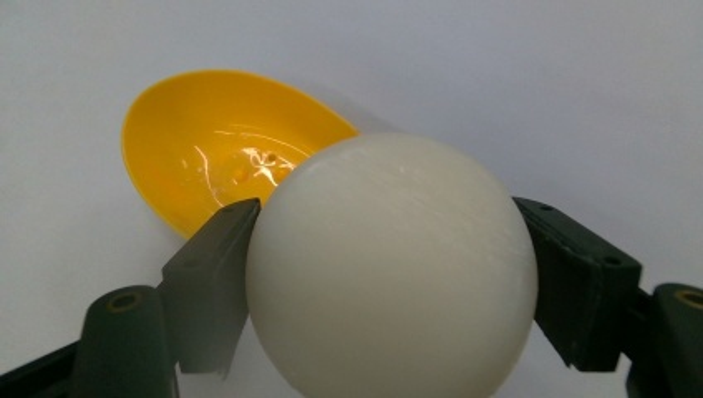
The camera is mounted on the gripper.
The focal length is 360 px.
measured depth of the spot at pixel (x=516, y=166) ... 195 millimeters
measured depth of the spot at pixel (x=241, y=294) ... 81 millimeters
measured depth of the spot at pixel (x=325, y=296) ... 74 millimeters
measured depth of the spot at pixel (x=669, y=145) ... 192 millimeters
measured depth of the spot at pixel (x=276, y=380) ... 169 millimeters
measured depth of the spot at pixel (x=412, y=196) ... 76 millimeters
